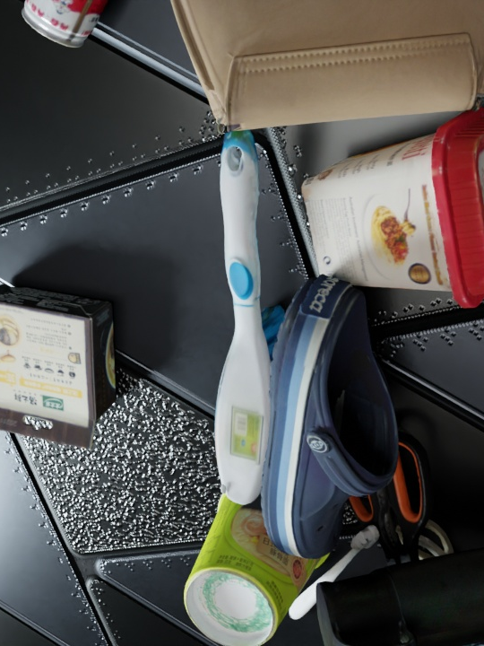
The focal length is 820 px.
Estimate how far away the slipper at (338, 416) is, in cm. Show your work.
Edge pixels: (342, 280), (319, 558)
Physical span across the line of sight ≈ 20.5 cm
Apparent span = sqrt((342 - 319)^2 + (558 - 280)^2) = 279 px
Distance from the camera = focal length * physical span / apparent span = 820 * 20.5 / 279 = 60.3 cm
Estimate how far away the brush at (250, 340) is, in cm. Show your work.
Edge pixels: (242, 131), (240, 503)
Physical span across the line of sight ≈ 28.3 cm
Apparent span = sqrt((242 - 240)^2 + (503 - 131)^2) = 372 px
Distance from the camera = focal length * physical span / apparent span = 820 * 28.3 / 372 = 62.4 cm
